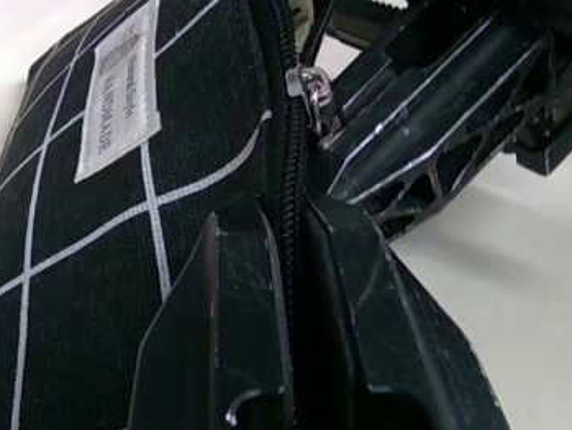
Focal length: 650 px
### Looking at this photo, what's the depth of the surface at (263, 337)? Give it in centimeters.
about 6.5 centimeters

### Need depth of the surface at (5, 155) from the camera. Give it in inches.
about 7.6 inches

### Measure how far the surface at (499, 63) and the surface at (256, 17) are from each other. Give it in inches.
about 1.9 inches

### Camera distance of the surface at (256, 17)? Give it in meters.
about 0.128 meters

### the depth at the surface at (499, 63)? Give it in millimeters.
about 122 millimeters

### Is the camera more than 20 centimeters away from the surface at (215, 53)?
no

